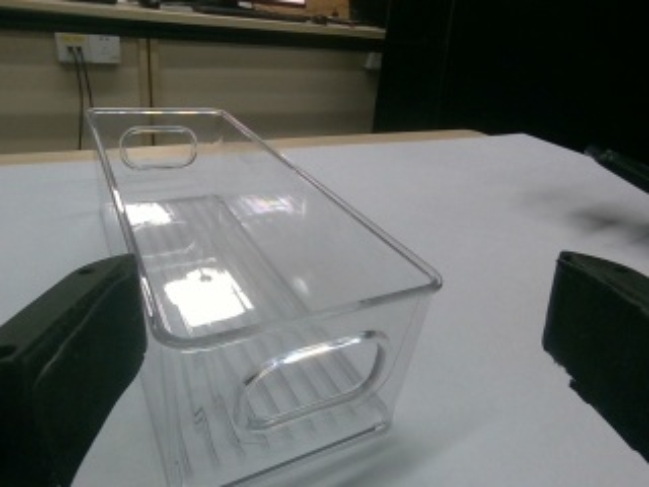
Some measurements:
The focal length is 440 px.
Query: I want to know how far point <327, 124> is from the camera.
Result: ~1942 mm
Query: the depth at the bin at <307, 376>?
Result: ~207 mm
Query: camera to point <305, 155> distance pls
Result: ~505 mm
